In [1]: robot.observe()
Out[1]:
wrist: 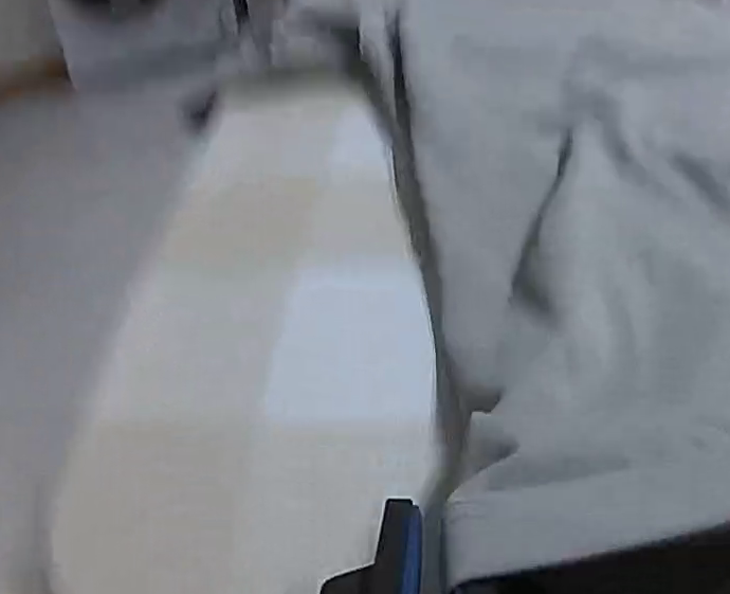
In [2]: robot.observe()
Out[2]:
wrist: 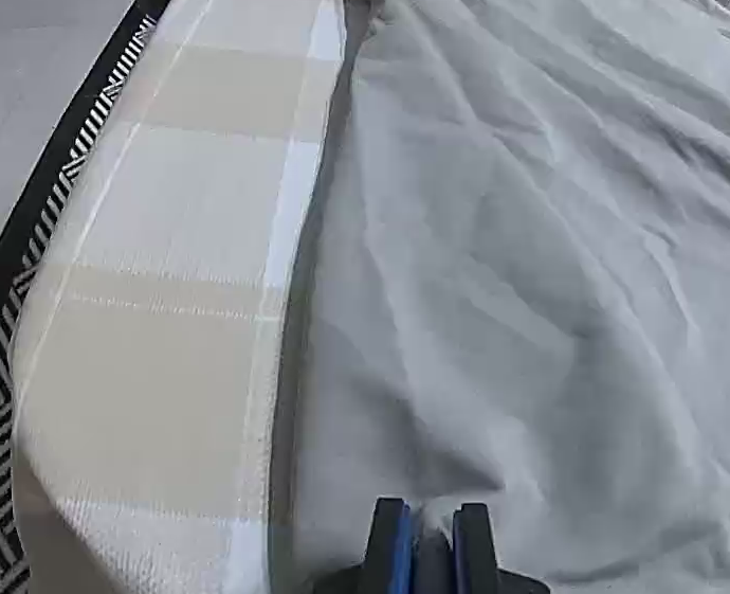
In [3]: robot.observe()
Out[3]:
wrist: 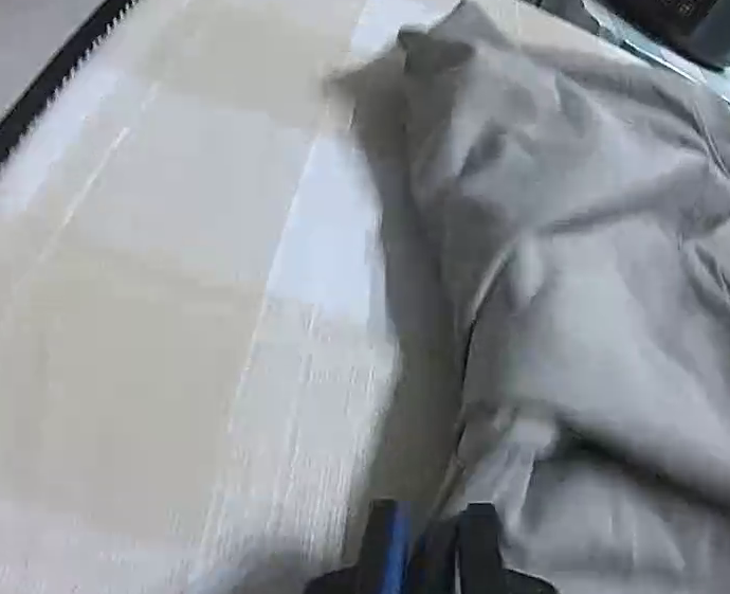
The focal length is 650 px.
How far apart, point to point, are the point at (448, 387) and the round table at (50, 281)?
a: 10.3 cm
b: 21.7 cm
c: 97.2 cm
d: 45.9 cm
a
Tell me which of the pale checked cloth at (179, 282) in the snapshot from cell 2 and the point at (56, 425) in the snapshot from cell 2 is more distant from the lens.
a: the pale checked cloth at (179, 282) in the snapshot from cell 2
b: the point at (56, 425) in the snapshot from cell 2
a
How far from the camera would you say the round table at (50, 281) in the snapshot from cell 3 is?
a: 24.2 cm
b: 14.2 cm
b
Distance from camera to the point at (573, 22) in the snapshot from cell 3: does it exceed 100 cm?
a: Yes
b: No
b
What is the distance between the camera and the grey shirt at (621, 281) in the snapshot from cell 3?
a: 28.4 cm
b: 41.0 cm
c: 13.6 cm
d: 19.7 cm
d
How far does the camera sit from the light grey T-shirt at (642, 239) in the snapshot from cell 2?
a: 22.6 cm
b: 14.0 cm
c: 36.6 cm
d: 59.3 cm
a
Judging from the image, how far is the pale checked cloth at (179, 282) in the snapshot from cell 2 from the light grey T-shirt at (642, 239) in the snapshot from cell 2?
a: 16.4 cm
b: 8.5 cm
a
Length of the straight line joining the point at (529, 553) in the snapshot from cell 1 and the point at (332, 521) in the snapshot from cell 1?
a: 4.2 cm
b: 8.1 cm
b
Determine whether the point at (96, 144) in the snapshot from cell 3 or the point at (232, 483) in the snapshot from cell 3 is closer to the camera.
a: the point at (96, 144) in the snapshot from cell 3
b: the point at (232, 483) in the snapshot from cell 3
b
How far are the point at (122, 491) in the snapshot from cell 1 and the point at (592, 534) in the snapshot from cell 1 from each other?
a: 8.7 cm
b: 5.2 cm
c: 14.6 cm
c
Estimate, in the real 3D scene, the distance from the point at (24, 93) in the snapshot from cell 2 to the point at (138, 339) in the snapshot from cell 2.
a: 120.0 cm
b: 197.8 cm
a
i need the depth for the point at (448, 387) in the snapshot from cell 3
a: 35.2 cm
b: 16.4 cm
b
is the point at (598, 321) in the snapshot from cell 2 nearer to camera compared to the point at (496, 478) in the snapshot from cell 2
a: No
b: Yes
a
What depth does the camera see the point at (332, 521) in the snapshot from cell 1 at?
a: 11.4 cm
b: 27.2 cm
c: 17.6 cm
c
